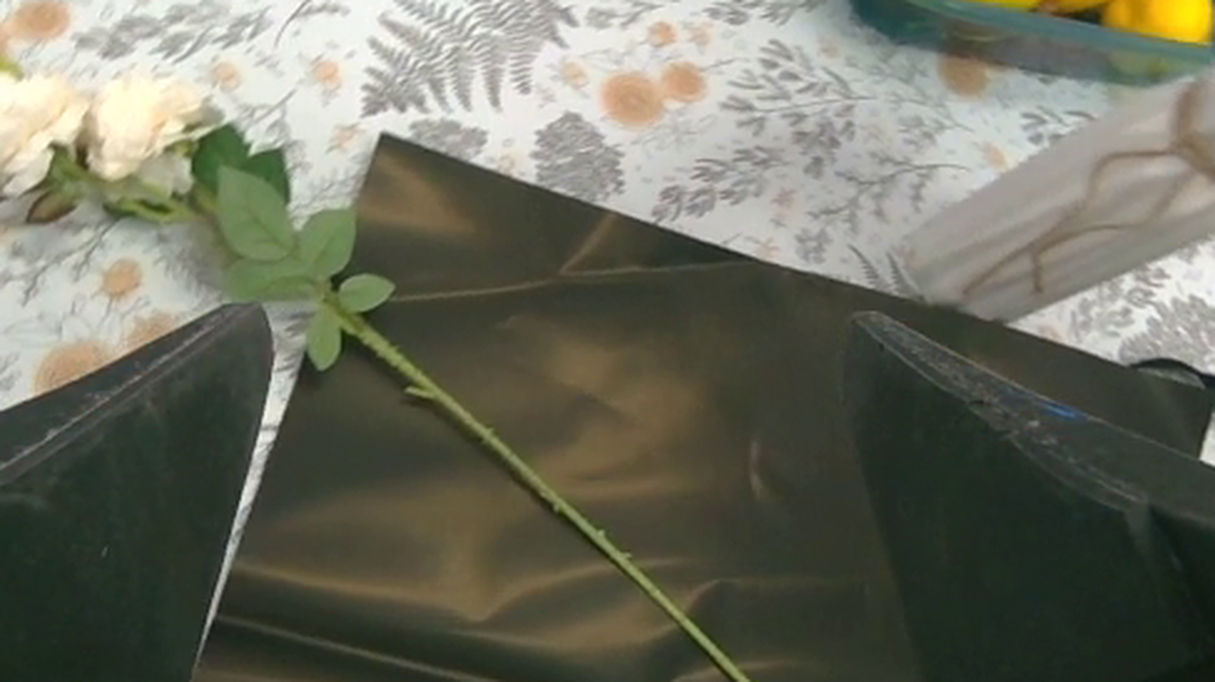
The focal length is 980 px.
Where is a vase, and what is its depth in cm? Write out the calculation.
Position in the image: (1168, 165)
Endpoints: (1093, 122), (1156, 258)
Size in the image = √((1156 − 1093)² + (258 − 122)²) = 150 px
Real size ≈ 7.5 cm
Depth = focal length × real size ÷ size in the image = 980 × 7.5 ÷ 150 = 49.0 cm
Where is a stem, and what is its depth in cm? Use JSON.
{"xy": [384, 349], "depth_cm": 51.6}
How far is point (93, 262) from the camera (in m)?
0.511
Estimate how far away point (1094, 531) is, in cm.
8.0
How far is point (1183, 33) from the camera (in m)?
0.692
